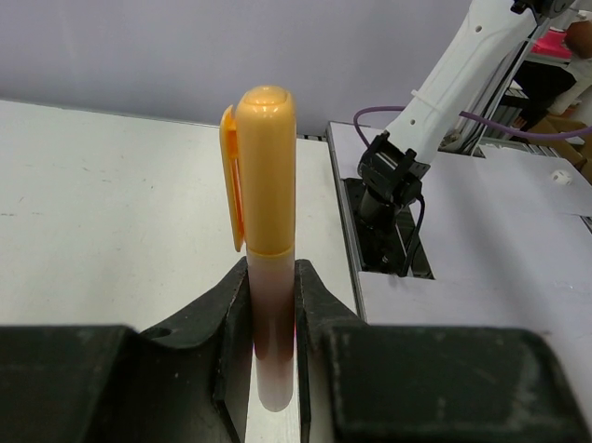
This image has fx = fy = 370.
Which of the spot at pixel (427, 18) and the spot at pixel (318, 296) is at the greater distance from the camera? The spot at pixel (427, 18)
Depth-wise, how much farther is the spot at pixel (426, 303) than the spot at pixel (19, 428)? No need to be exact. 478 mm
which is deeper the spot at pixel (370, 257) or the spot at pixel (120, 73) The spot at pixel (120, 73)
What's the depth of the spot at pixel (318, 163) in this frame? No need to be exact. 687 mm
